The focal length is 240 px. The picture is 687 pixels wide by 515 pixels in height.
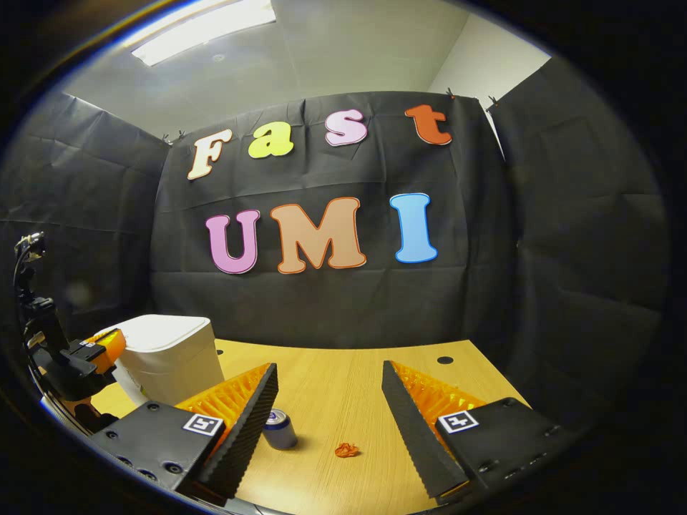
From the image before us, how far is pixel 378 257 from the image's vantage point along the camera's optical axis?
851 millimetres

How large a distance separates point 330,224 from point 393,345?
0.574 metres

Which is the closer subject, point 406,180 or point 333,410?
point 333,410

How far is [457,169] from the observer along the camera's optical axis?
84.1 centimetres

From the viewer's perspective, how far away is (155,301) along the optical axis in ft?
3.196

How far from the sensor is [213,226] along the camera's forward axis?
0.970 metres

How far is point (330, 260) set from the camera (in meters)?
0.875

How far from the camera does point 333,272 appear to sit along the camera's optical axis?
868 millimetres

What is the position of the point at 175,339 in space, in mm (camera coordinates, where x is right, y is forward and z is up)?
(-250, 265, -133)

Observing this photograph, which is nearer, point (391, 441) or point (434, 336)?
point (391, 441)

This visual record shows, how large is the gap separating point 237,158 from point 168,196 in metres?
0.508

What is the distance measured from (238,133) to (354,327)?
50.16 inches

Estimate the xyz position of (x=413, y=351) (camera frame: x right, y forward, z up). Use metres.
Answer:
(0.246, 0.712, -0.352)

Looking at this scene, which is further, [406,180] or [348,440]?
[406,180]

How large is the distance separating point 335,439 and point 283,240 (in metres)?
0.789

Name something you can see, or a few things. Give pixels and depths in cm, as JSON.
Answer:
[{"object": "pop can", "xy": [280, 429], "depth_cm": 26.5}, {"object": "table", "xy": [337, 386], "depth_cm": 51.8}, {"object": "garbage bin", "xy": [176, 357], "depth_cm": 24.5}]

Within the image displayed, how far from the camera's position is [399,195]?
34.10 inches

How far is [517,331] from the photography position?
71.8 centimetres
